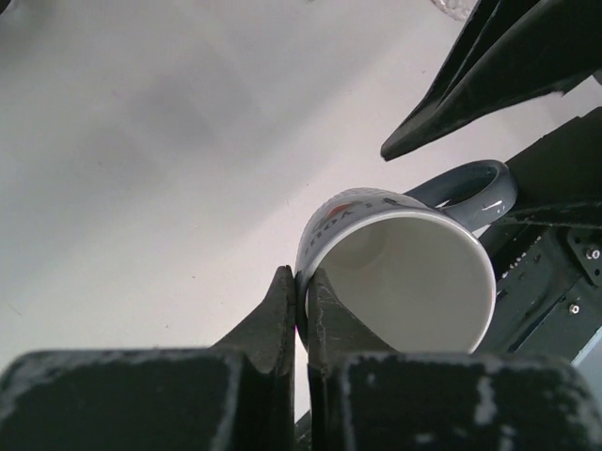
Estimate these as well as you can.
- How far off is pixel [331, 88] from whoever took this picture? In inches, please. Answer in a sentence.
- The distance from the camera to pixel [331, 88] is 11.7 in.
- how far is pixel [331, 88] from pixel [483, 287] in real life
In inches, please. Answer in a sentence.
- As the crow flies, pixel [483, 287] to pixel [331, 88] is 8.1 in.
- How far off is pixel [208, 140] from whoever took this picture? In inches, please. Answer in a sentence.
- Pixel [208, 140] is at a depth of 10.9 in.
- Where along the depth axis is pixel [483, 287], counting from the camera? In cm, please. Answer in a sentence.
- In this image, the depth of pixel [483, 287] is roughly 13.7 cm.
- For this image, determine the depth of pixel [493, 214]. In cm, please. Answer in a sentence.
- In camera coordinates, pixel [493, 214] has a depth of 14.9 cm.
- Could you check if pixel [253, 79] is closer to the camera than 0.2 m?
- no
